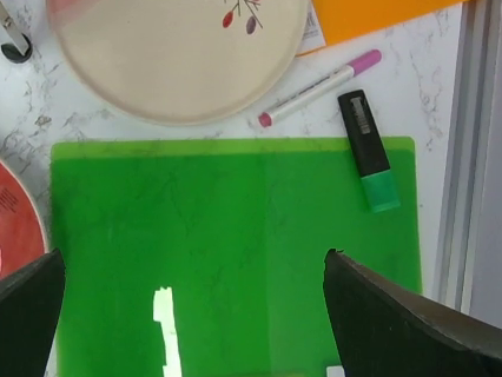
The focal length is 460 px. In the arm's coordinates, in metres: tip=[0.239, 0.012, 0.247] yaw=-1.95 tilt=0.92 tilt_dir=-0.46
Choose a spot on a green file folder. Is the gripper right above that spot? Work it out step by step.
Green file folder: pixel (236, 268)
Where the gripper would land: (165, 236)
Gap right in the picture ~ 0.059 m
Gap up in the picture ~ -0.027 m
Picture right, in the arm's axes = (cos(yaw), sin(yaw)) = (cos(-1.95), sin(-1.95)) = (-0.370, -0.929)
Picture up, in the arm's axes = (-sin(yaw), cos(yaw)) = (0.929, -0.370)
Move = gap right * picture right + gap up * picture up = 0.059 * (-0.370, -0.929) + (-0.027) * (0.929, -0.370) = (-0.047, -0.045) m
Goal = tip + move = (0.239, 0.012) + (-0.047, -0.045) = (0.192, -0.033) m
Distance to move = sqrt((-0.047)**2 + (-0.045)**2) = 0.065 m
Lined up (within 0.02 m)? 0.065 >= 0.02, so no
